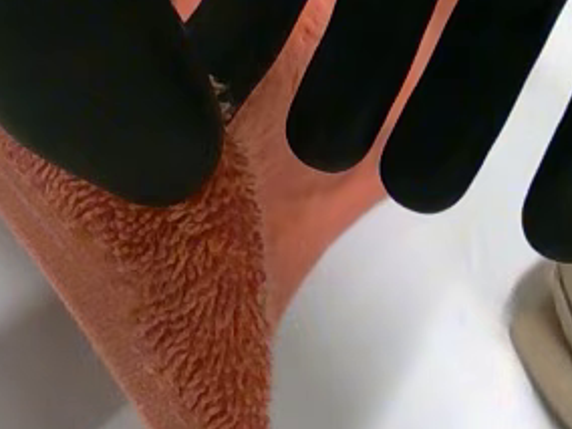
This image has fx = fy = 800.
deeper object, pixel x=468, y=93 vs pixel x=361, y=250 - Pixel x=361, y=250.
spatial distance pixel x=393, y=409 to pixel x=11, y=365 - 11.6 centimetres.
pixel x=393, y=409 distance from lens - 24.4 centimetres.
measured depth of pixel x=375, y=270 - 27.7 centimetres.
